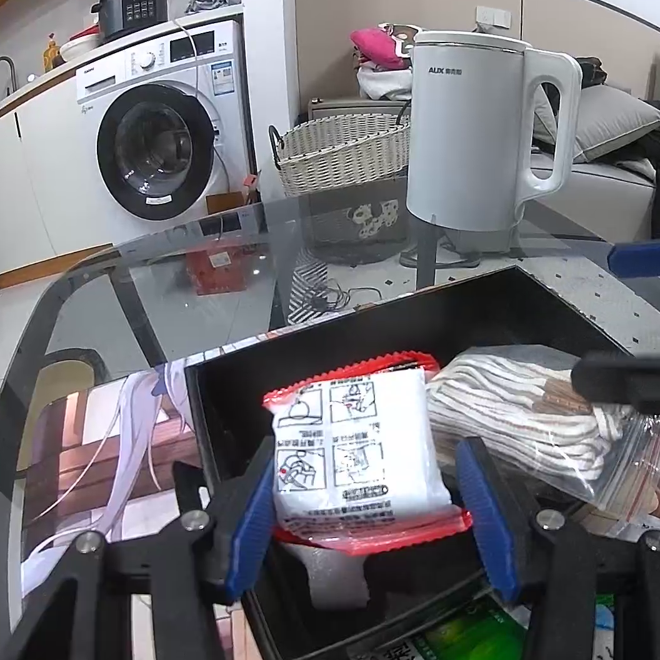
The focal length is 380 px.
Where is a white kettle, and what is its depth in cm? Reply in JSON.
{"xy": [476, 136], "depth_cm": 34.7}
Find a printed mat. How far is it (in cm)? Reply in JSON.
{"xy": [82, 444], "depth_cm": 19.5}
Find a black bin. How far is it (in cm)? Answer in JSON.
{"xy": [502, 306], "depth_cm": 20.7}
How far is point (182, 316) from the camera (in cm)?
31.2
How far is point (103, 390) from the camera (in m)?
0.231
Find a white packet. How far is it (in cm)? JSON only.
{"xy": [361, 449], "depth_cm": 10.6}
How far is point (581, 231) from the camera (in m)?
0.433
